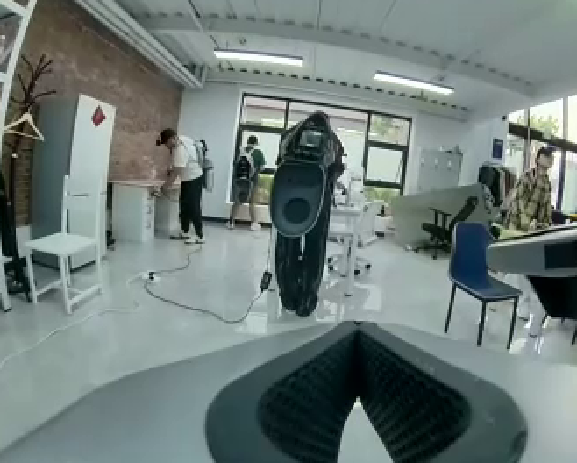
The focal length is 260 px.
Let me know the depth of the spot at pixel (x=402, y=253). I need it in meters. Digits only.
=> 3.86
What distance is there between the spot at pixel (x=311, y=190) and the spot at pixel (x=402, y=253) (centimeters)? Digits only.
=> 287
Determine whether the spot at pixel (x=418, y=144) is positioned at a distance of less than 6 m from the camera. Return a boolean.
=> True
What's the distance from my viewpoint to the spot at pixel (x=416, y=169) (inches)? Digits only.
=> 183
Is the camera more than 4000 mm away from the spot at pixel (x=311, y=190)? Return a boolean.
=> False
